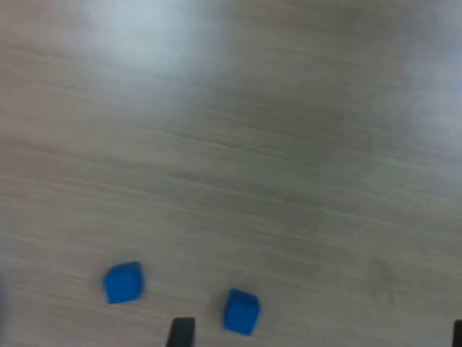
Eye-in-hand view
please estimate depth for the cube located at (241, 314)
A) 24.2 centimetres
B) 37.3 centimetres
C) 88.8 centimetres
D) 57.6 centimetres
B)
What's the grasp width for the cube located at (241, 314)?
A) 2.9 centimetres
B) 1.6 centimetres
A)
